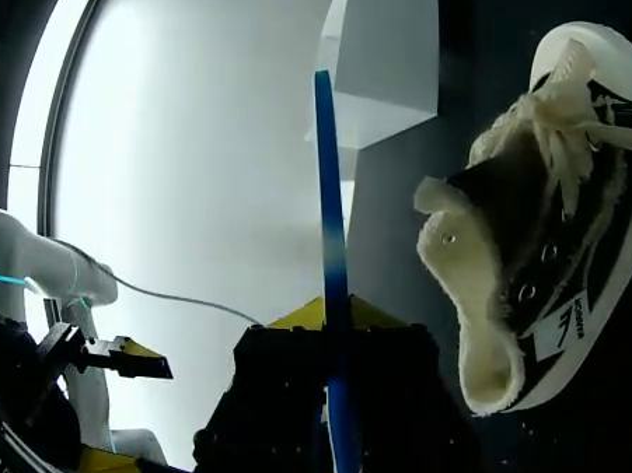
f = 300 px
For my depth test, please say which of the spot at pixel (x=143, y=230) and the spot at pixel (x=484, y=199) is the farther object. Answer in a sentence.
Comparing the spot at pixel (x=484, y=199) and the spot at pixel (x=143, y=230), the more distant object is the spot at pixel (x=143, y=230).

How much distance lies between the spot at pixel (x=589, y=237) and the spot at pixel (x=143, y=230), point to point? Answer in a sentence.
The vector from the spot at pixel (x=589, y=237) to the spot at pixel (x=143, y=230) has a length of 1.782 m.

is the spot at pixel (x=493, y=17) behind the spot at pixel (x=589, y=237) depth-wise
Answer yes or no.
yes

